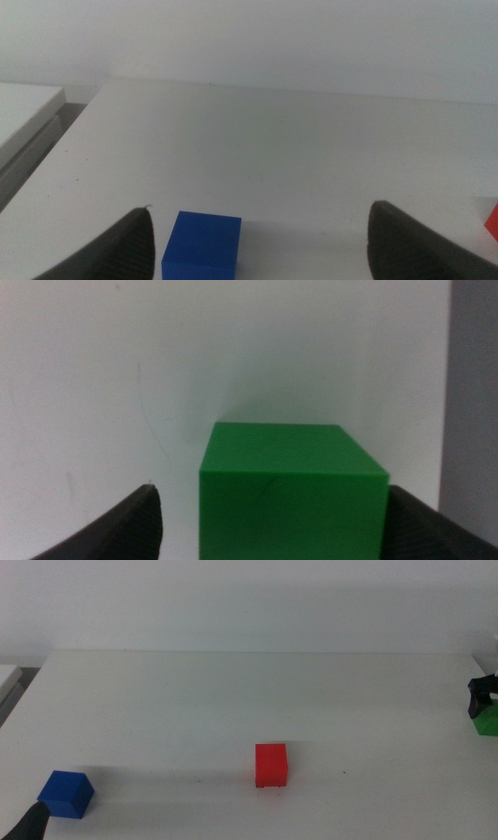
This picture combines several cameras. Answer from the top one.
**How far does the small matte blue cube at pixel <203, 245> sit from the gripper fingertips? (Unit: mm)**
About 152 millimetres.

